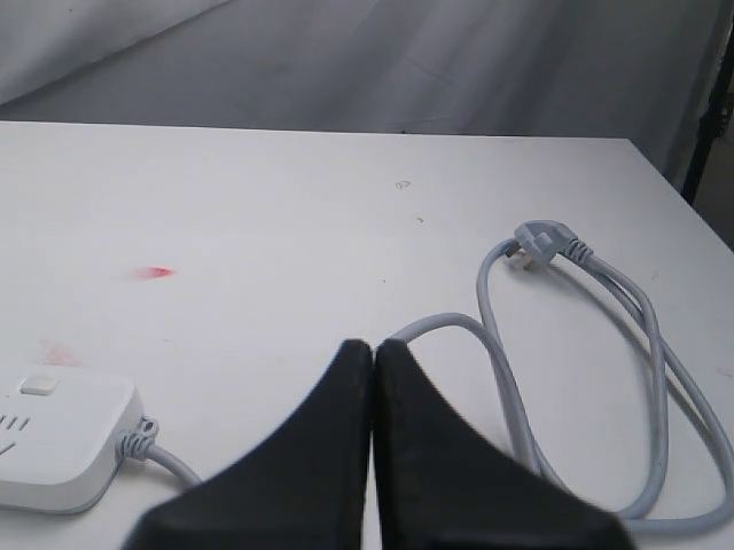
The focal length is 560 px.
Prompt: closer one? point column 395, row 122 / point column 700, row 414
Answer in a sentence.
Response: Point column 700, row 414 is the nearer one.

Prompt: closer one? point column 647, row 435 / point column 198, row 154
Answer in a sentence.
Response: Point column 647, row 435 is the nearer one.

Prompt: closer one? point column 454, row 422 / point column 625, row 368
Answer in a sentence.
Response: Point column 454, row 422 is the nearer one.

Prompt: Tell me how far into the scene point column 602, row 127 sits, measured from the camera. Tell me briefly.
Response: About 96.6 centimetres.

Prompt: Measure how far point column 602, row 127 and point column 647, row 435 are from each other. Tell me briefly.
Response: approx 75.2 centimetres

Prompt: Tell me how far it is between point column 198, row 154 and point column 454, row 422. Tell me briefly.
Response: About 58.8 centimetres apart.

